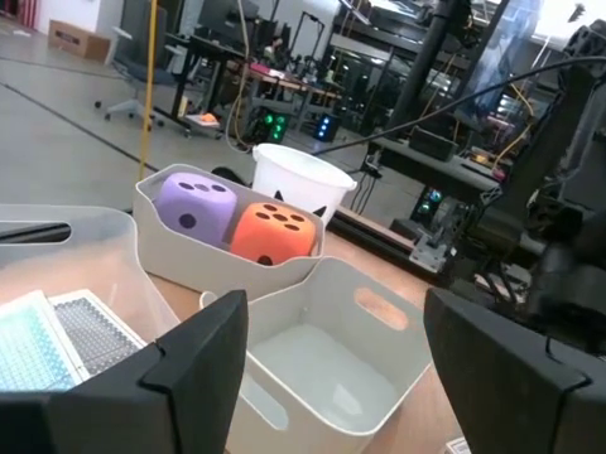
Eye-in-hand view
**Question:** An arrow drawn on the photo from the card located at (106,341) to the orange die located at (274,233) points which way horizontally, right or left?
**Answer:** right

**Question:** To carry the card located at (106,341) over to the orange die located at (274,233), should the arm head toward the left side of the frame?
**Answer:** no

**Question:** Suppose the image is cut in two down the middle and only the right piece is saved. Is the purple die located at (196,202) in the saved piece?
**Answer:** no

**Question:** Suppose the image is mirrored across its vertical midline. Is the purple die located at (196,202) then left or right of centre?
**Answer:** right

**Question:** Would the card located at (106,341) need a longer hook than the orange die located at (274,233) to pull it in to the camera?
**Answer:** no

